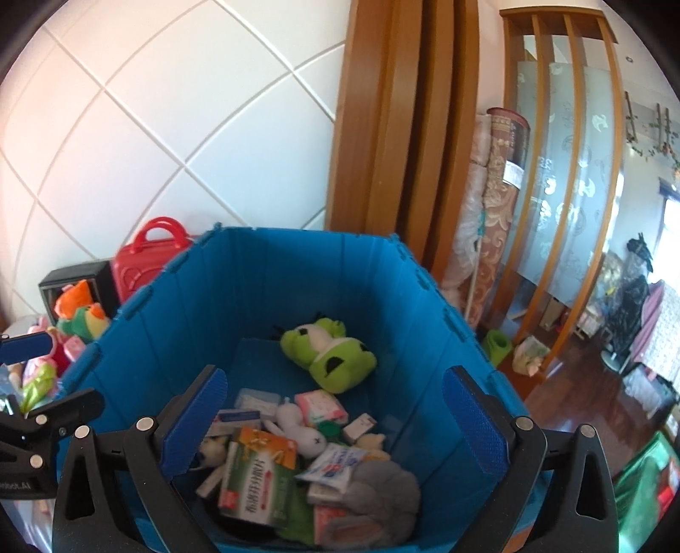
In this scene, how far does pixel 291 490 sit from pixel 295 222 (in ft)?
2.385

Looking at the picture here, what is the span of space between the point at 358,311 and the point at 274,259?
0.237 metres

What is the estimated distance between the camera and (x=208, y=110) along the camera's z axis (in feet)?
1.773

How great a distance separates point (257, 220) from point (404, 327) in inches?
22.18

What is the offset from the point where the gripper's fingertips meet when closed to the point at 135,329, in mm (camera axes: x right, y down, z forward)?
(-225, 9, 99)

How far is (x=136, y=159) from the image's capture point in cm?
51.5

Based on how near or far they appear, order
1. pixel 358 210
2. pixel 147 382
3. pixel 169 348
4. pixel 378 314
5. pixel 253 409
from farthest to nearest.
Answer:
pixel 358 210 → pixel 378 314 → pixel 253 409 → pixel 169 348 → pixel 147 382

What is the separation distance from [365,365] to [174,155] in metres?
0.737

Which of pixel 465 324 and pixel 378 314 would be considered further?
pixel 378 314

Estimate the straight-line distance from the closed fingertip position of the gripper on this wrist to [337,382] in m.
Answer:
0.367

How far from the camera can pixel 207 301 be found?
0.442 m

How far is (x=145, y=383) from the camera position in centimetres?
23.4

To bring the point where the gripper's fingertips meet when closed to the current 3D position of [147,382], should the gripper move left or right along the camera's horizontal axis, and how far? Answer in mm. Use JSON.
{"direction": "left", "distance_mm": 224}

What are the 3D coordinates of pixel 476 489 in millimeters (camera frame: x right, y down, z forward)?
(139, 198, 174)

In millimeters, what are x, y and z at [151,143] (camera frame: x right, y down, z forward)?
(-516, -409, 515)

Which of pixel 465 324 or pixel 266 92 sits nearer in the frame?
pixel 465 324

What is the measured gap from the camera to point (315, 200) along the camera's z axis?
2.632 ft

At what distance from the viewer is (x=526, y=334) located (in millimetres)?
1062

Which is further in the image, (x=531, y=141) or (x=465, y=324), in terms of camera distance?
(x=531, y=141)

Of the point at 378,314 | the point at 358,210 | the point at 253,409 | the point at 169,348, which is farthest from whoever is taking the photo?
the point at 358,210

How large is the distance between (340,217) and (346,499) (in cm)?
68.7

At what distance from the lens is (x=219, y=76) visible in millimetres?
497

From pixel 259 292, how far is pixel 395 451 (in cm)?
44.8

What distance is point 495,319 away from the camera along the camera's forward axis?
48.33 inches

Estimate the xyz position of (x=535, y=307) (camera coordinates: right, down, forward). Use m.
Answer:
(0.930, 0.086, 0.962)

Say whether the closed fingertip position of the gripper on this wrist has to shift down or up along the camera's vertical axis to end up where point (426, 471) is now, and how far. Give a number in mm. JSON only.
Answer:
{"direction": "down", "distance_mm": 200}

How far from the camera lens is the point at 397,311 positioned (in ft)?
1.498
